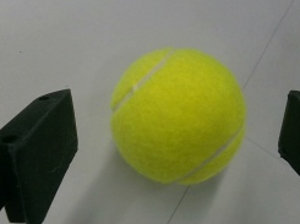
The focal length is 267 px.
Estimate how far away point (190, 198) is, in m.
0.153
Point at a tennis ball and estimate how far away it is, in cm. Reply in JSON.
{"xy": [178, 114], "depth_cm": 10.4}
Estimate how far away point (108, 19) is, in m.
0.195
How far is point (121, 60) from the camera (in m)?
0.182
